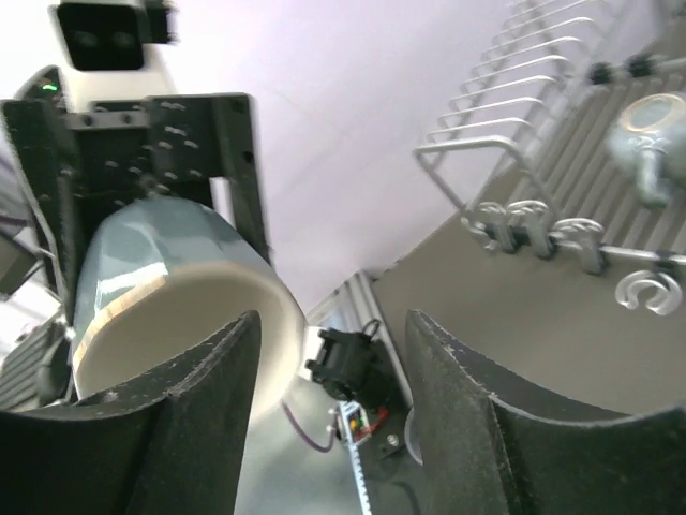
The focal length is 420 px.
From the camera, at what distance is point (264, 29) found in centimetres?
63.5

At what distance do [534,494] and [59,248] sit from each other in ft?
0.688

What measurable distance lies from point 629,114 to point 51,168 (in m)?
0.553

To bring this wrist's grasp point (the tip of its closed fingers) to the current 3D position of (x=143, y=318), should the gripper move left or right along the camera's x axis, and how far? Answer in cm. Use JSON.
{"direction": "left", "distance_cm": 5.9}

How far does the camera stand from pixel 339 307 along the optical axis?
880 millimetres

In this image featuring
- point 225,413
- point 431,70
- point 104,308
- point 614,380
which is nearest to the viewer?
point 225,413

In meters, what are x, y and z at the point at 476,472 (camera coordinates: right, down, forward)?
(0.024, 0.038, 0.074)

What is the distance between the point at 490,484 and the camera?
67 mm

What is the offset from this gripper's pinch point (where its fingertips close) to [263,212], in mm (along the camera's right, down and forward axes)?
(-40, -46, 79)

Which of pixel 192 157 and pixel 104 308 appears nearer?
pixel 104 308

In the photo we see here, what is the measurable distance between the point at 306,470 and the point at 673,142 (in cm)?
66.1

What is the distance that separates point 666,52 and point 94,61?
78.0cm

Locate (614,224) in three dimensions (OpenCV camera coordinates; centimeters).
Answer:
(34.1, -4.6, 52.2)

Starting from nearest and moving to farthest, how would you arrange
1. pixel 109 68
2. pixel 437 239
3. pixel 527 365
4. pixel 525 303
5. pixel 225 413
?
pixel 225 413, pixel 109 68, pixel 527 365, pixel 525 303, pixel 437 239

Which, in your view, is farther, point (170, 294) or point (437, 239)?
point (437, 239)

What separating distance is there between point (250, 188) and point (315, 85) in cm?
52.3

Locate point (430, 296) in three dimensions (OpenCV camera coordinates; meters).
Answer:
(0.149, 0.060, 0.716)

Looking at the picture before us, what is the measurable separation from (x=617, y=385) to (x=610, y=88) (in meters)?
0.465

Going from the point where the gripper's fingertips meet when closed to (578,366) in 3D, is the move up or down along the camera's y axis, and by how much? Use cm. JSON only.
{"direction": "down", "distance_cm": 10.1}

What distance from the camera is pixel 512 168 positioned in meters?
0.755

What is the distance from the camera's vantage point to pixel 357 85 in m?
0.706

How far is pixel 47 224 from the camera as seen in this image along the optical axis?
0.638ft

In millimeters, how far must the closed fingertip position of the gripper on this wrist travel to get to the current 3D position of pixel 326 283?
771

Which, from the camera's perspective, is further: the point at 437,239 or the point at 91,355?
the point at 437,239

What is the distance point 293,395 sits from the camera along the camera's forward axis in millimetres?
821

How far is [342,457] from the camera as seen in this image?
0.643m

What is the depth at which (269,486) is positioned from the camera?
0.717 m
